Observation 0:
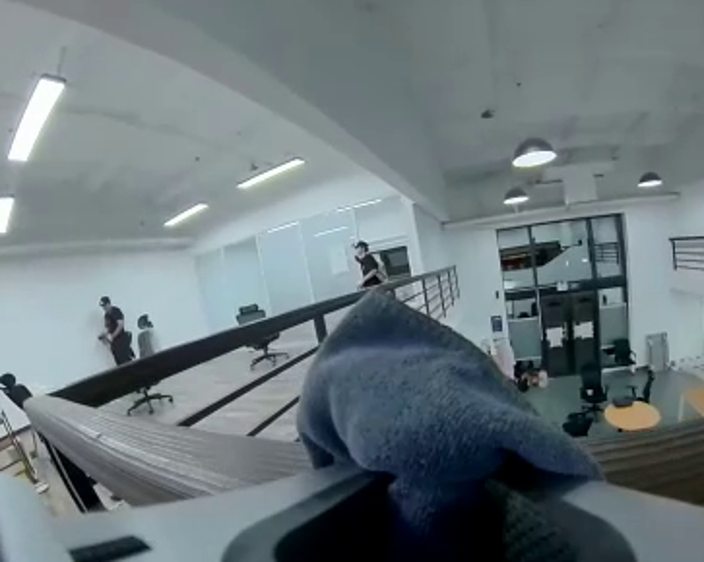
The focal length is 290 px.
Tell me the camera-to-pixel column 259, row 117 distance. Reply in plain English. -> Its depth is about 14.7ft.
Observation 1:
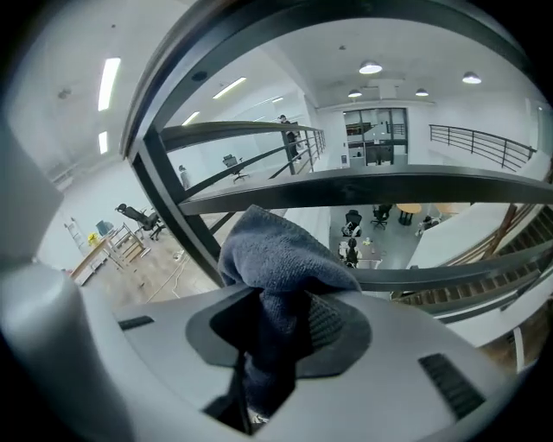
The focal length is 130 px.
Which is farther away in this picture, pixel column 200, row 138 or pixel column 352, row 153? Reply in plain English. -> Pixel column 352, row 153 sits farther back.
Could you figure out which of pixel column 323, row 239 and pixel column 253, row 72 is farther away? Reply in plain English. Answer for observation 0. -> Pixel column 323, row 239 is deeper.
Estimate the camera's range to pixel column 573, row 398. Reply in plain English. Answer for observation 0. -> It's roughly 18.5ft from the lens.
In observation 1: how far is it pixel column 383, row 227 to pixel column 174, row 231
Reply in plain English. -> Roughly 20.2ft in a straight line.
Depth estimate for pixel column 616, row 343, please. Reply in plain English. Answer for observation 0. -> 19.9ft, roughly.
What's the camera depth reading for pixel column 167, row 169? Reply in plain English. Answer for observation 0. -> It's 17.8ft away.
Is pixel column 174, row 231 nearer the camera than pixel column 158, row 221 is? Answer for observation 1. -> yes
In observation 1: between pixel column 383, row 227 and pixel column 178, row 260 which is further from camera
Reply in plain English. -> I think pixel column 383, row 227.
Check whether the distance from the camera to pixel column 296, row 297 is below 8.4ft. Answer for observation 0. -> no
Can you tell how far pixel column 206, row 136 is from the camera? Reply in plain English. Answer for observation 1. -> It's 1.6ft away.
